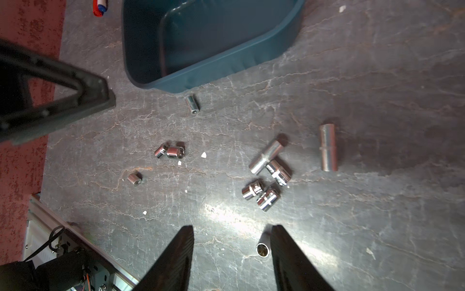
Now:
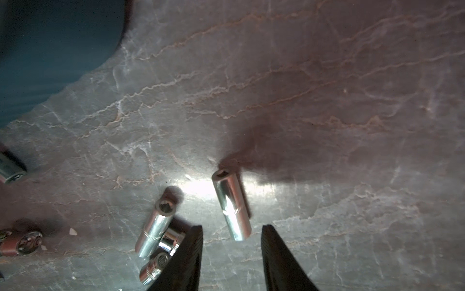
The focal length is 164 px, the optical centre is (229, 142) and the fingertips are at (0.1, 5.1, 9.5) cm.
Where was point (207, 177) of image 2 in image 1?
[311, 131]
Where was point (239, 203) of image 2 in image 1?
[333, 144]
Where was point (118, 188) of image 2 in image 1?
[247, 129]
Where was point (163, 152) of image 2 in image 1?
[286, 111]
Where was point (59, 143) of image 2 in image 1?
[225, 98]
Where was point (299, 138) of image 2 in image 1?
[385, 113]
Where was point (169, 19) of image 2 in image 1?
[314, 43]
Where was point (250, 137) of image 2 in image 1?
[348, 108]
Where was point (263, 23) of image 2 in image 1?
[369, 48]
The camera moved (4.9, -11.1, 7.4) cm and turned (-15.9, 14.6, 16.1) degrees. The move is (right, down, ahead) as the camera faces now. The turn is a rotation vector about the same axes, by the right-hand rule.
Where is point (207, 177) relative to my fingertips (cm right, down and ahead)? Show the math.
In image 1: (311, 131)
Lens distortion: small
Without the rotation = (311, 131) rotated by (15.9, -14.6, -16.1) degrees = (256, 70)
Parallax in y = 70 − 177 = -107 px
Pixels from centre = 70 − 142 = -72 px
Depth = (focal length × move down − pixels from centre × move ahead) ÷ parallax = (164 × (-11.1) − (-72) × 7.4) ÷ (-107) = (-1820.4 − (-532.8)) ÷ (-107) = -1287.6 ÷ (-107) = 12.0 cm
Right of the camera ≈ -1.6 cm
Down from the camera ≈ 2.4 cm
Offset = (right, down, depth) − fingertips = (-1.6, 2.4, 12.0) − (0.1, 5.1, 9.5) = (-1.7, -2.7, 2.5) cm
Between the fingers? no
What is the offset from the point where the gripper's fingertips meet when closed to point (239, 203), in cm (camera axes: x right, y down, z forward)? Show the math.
In image 1: (333, 144)
Lens distortion: small
Without the rotation = (333, 144) rotated by (15.9, -14.6, -16.1) degrees = (276, 78)
Parallax in y = 78 − 203 = -125 px
Pixels from centre = 78 − 142 = -64 px
Depth = (focal length × move down − pixels from centre × move ahead) ÷ parallax = (164 × (-11.1) − (-64) × 7.4) ÷ (-125) = (-1820.4 − (-473.6)) ÷ (-125) = -1346.8 ÷ (-125) = 10.8 cm
Right of the camera ≈ 0.7 cm
Down from the camera ≈ 3.8 cm
Offset = (right, down, depth) − fingertips = (0.7, 3.8, 10.8) − (0.1, 5.1, 9.5) = (0.6, -1.3, 1.3) cm
Between the fingers? no
